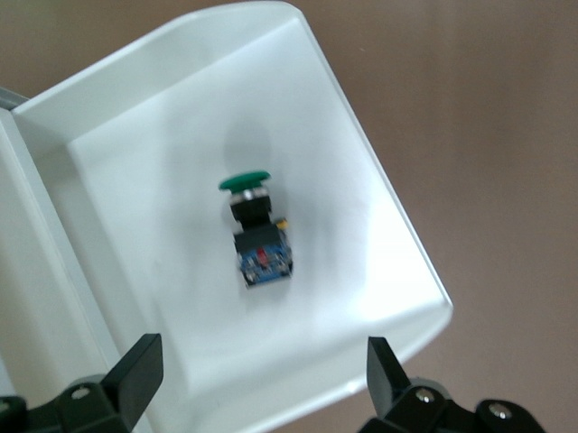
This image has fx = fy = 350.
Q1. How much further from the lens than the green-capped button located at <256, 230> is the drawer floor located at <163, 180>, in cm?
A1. About 4.3 centimeters.

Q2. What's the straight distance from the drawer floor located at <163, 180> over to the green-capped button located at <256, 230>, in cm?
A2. Looks like 10.0 centimeters.

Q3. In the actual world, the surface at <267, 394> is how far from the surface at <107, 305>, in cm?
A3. About 15.0 centimeters.

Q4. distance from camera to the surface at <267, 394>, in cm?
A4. Approximately 25.0 centimeters.

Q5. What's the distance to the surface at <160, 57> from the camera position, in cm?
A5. Looks like 25.4 centimeters.

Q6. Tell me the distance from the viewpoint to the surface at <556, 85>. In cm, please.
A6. The surface at <556, 85> sits about 31.2 centimeters away.

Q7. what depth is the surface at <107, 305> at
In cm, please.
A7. I'd say 28.8 centimeters.

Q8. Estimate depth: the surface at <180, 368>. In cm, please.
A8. About 27.8 centimeters.

